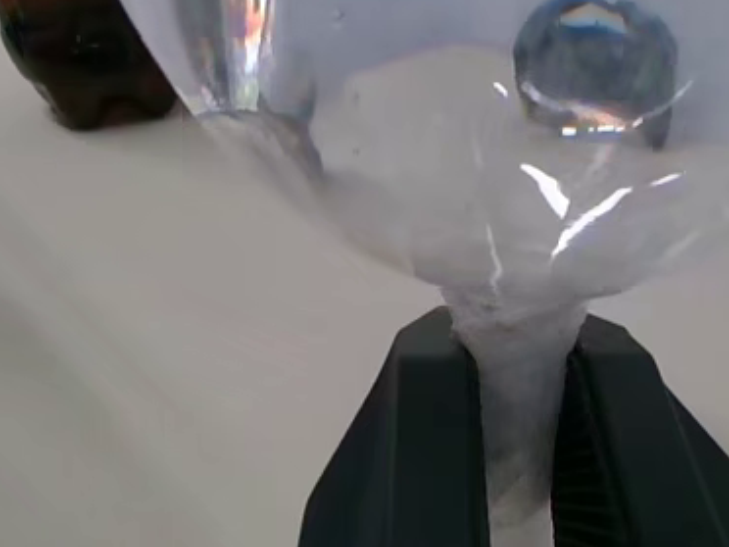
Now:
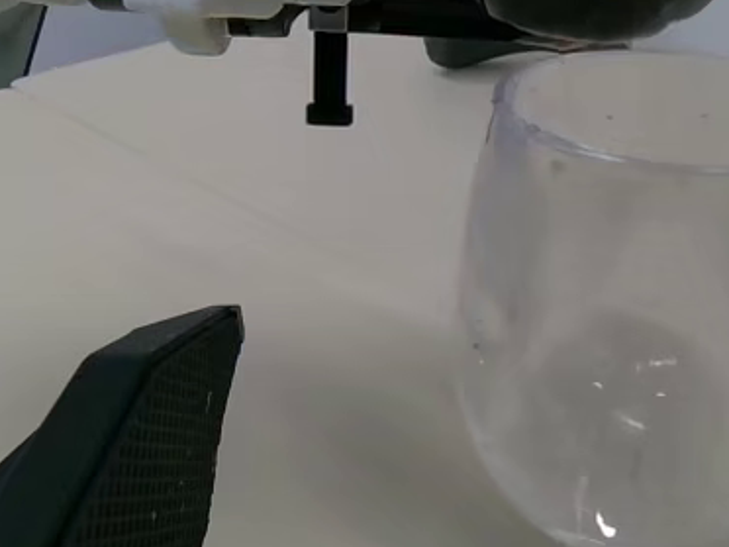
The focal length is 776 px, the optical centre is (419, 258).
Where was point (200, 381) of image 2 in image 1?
on the gripper
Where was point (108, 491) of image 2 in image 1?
on the gripper
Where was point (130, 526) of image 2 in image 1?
on the gripper
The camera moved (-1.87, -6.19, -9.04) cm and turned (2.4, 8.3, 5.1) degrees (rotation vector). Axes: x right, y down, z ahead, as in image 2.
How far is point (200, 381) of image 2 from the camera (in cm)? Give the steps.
Same point in image 1: it moves with the camera, so can't triangulate
Estimated depth ≈ 8.6 cm
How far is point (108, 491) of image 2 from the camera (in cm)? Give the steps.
Same point in image 1: it moves with the camera, so can't triangulate
Estimated depth ≈ 6.4 cm
